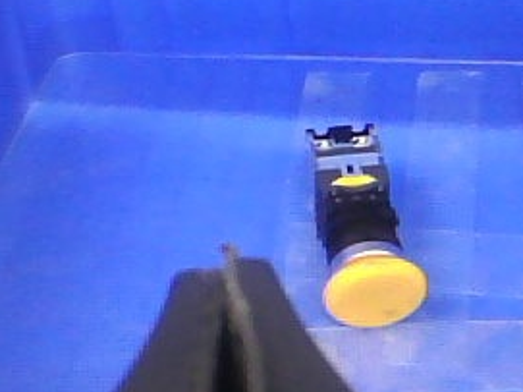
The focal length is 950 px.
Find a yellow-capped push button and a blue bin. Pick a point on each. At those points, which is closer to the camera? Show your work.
Yellow-capped push button: pixel (377, 290), depth ~ 36.6 cm
Blue bin: pixel (26, 68), depth ~ 48.7 cm
Comparison: 36.6 < 48.7
Answer: yellow-capped push button
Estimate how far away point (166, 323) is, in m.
0.097
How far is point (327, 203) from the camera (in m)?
0.379
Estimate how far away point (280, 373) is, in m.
0.086
